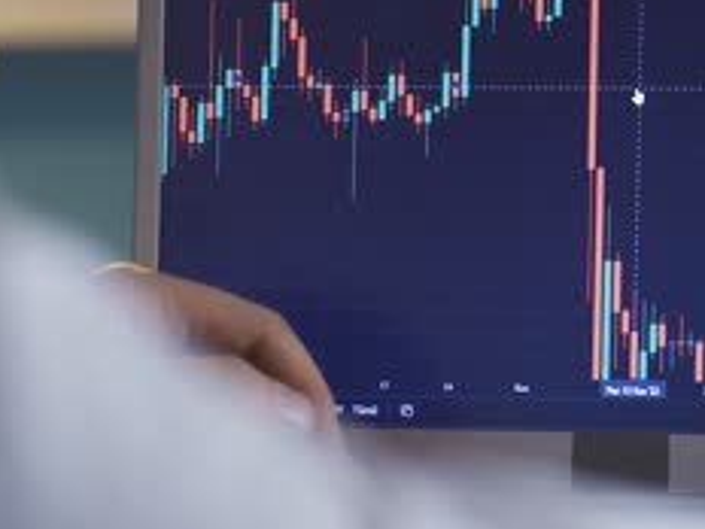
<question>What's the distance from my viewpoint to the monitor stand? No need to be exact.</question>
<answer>About 6 ft.</answer>
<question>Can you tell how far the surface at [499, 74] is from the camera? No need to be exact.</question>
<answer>About 6 ft.</answer>
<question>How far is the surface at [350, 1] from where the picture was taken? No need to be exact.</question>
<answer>About 6 ft.</answer>
